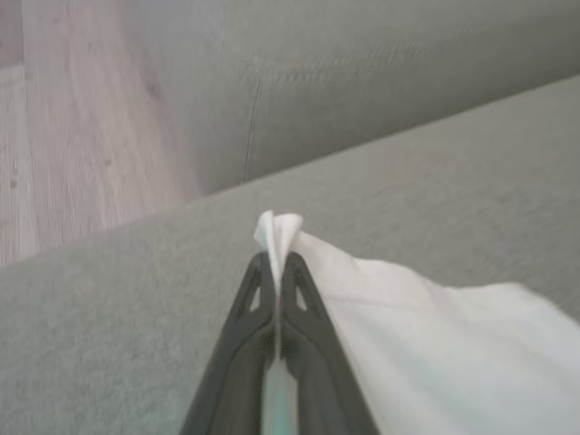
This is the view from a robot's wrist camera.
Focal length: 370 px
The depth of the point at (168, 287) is 6.0 in.
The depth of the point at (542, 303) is 5.8 in.
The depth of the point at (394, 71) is 12.2 in.
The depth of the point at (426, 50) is 12.4 in.
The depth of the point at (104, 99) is 28.2 in.
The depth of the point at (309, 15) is 11.7 in.
